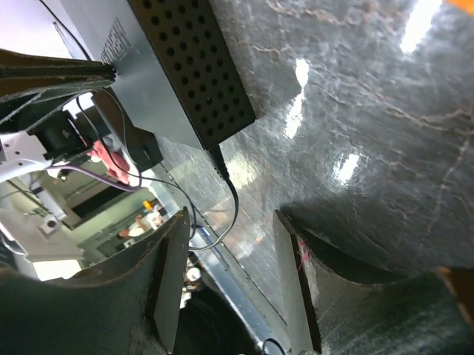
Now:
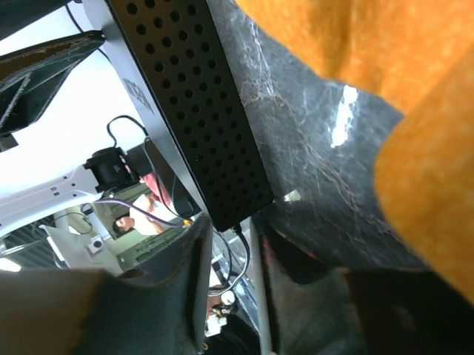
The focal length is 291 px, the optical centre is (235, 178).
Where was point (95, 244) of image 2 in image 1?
[49, 224]
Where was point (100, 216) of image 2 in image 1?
[52, 195]
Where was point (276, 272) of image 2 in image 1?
on the gripper
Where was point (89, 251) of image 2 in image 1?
[43, 232]
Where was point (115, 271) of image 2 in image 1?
[74, 251]
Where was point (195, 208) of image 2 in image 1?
[152, 156]
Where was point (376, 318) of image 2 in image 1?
on the gripper
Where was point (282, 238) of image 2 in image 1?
on the gripper
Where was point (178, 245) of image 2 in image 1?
on the gripper
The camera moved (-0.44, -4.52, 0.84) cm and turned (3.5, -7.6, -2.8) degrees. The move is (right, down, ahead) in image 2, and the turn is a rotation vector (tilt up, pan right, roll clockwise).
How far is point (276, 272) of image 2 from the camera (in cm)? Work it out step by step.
Match in image 1: it moves with the camera, so can't triangulate
Estimated depth ≈ 7.4 cm
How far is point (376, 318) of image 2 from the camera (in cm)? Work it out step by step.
Match in image 1: it moves with the camera, so can't triangulate
Estimated depth ≈ 3.1 cm
